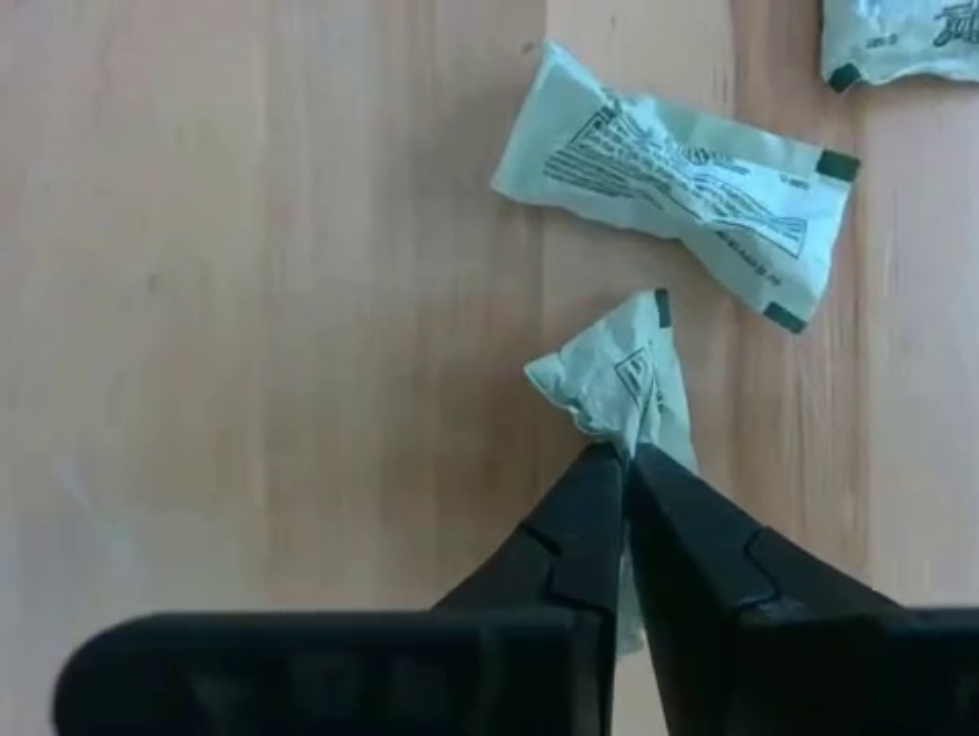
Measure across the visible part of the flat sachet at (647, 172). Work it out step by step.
Actual size ≈ 5.3 cm
Edge pixels: (517, 119), (832, 248)
Size in the image = √((832 − 517)² + (248 − 119)²) = 340 px
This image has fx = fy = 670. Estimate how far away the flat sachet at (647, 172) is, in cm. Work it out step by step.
Distance = focal length × actual size ÷ size in the image = 670 × 5.3 ÷ 340 = 10.4 cm
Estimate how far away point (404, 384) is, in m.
0.108
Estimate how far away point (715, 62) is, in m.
0.112
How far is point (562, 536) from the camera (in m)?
0.073
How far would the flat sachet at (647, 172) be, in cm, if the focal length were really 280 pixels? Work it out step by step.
Distance = focal length × actual size ÷ size in the image = 280 × 5.3 ÷ 340 = 4.4 cm
